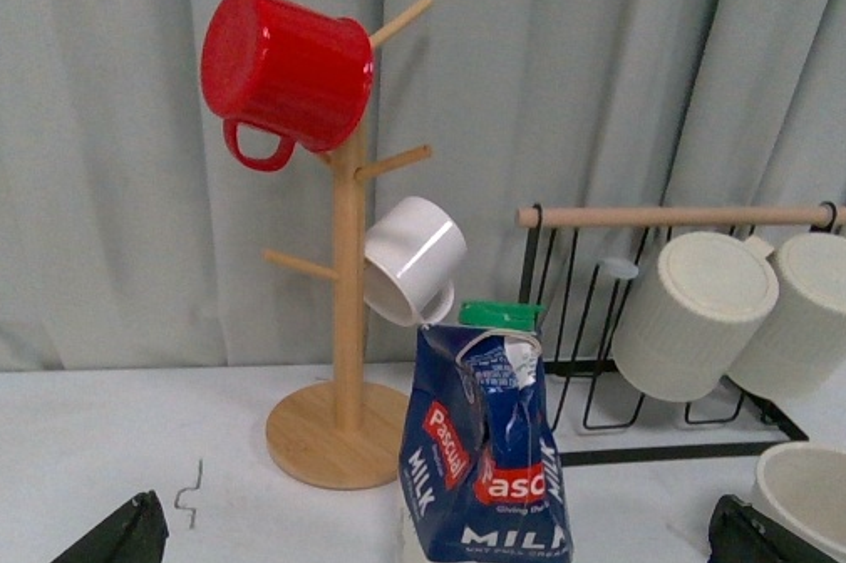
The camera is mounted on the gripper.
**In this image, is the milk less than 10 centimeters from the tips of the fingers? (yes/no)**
No

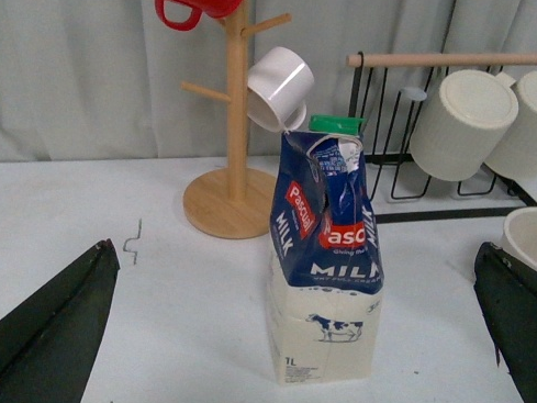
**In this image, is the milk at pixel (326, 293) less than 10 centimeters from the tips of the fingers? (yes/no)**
No

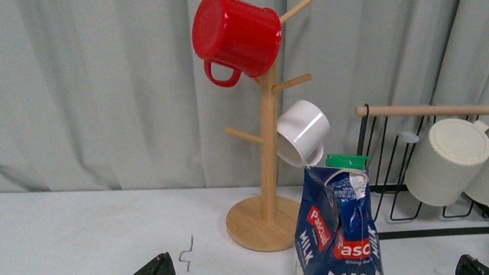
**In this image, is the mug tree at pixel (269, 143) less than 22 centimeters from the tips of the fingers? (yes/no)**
No

